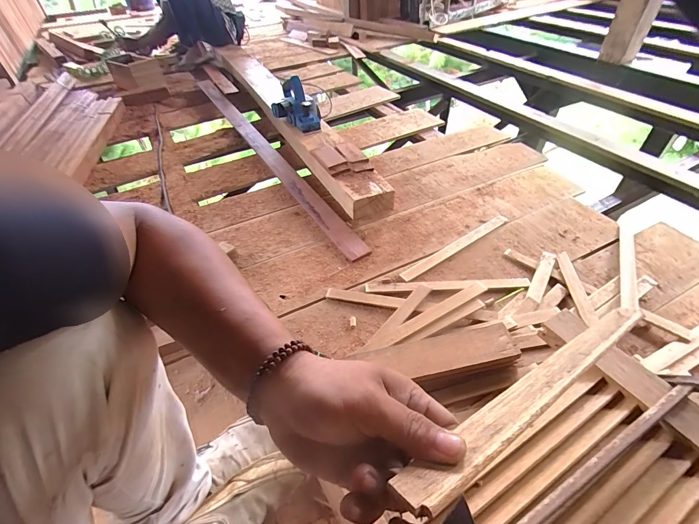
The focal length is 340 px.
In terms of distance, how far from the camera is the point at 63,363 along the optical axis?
9.31 inches

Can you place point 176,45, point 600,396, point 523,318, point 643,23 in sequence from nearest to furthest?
1. point 600,396
2. point 523,318
3. point 643,23
4. point 176,45

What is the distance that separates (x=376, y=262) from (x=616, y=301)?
0.541 meters

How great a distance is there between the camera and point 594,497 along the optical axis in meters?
0.424

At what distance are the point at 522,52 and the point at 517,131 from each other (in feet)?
1.634

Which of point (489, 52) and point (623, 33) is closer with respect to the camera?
point (623, 33)

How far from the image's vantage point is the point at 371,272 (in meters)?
0.867

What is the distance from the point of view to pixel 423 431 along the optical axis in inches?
7.53

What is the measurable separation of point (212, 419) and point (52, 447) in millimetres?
424

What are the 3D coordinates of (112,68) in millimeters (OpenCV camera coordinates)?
(-1234, -1012, 1784)

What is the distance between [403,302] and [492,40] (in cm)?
219.4

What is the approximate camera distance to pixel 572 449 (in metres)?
0.468

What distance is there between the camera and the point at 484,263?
2.881ft

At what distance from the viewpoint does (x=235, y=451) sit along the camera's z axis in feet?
1.774

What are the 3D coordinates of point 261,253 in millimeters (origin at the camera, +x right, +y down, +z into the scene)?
(-239, -24, 934)

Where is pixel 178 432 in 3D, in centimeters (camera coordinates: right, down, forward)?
(-20.5, 20.5, 41.1)

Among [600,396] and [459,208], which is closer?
[600,396]

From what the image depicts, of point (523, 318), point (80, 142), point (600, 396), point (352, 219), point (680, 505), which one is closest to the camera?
point (680, 505)

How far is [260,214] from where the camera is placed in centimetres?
106.0

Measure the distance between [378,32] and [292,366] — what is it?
2.820 metres

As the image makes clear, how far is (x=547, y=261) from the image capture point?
84.4cm

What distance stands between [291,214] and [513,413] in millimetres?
899
